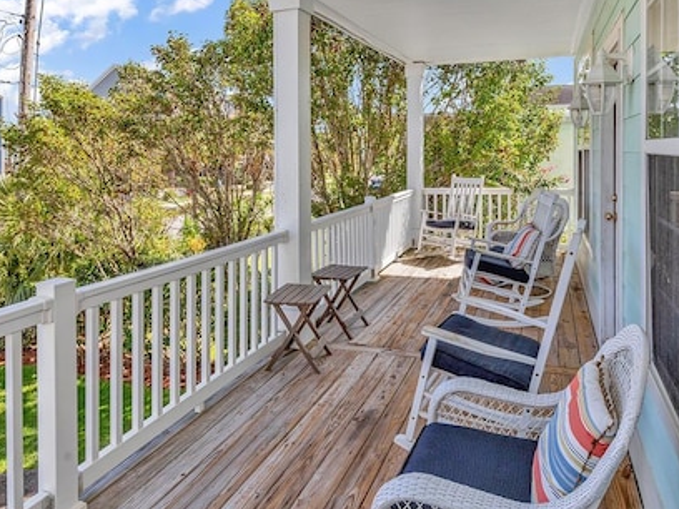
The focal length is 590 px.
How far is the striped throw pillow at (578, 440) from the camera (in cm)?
152.2
